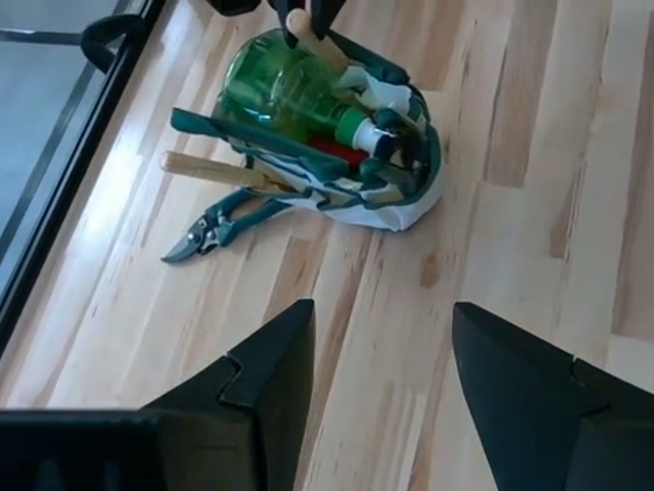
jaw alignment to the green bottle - 6.0 cm left; 4.9 cm up
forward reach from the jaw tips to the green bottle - 26.8 cm
